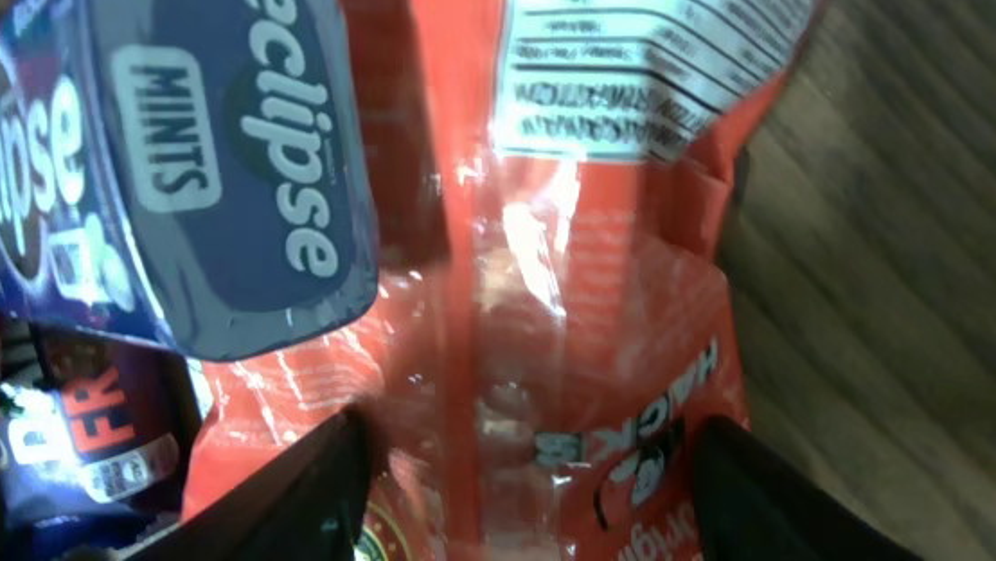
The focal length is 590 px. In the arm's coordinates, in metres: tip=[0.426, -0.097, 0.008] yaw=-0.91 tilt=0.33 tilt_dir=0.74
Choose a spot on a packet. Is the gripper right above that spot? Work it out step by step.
Packet: at (576, 40)
Going straight down, the gripper lands at: (520, 444)
Gap right in the image ≈ 0.007 m
Gap up in the image ≈ 0.059 m
Image right, in the arm's axes = (cos(yaw), sin(yaw)) = (cos(-0.91), sin(-0.91)) = (0.614, -0.790)
Image up, in the arm's axes = (-sin(yaw), cos(yaw)) = (0.790, 0.614)
Move = gap right × image right + gap up × image up = 0.007 × (0.614, -0.790) + 0.059 × (0.790, 0.614) = (0.051, 0.031) m
New position = tip + move = (0.426, -0.097) + (0.051, 0.031) = (0.477, -0.066) m
Distance to move = √(0.051² + 0.031²) = 0.060 m
Lined up (within 0.02 m)? 0.060 ≥ 0.02, so no
